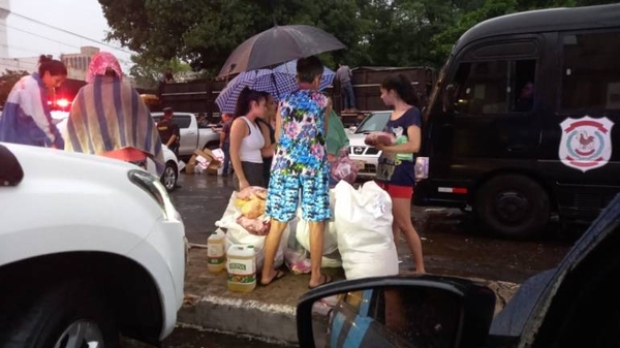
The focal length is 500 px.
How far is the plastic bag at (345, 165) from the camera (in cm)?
465.4
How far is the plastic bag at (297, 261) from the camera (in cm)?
426.2
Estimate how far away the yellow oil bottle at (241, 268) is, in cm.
380.3
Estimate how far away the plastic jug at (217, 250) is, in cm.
431.2
